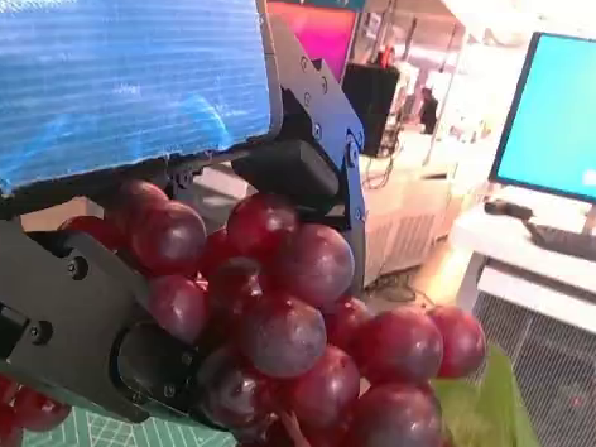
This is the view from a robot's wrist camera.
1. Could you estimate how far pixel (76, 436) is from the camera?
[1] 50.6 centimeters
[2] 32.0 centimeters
[2]
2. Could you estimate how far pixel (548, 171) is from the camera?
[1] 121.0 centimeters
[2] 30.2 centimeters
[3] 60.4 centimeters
[1]
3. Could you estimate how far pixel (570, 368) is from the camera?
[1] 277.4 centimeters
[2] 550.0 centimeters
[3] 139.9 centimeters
[3]
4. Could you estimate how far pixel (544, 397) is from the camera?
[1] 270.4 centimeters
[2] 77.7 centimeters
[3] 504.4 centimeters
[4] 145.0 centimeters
[4]
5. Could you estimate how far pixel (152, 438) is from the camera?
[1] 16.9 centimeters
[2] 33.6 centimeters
[2]
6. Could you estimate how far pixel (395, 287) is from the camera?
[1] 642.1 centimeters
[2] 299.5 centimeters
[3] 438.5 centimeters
[2]
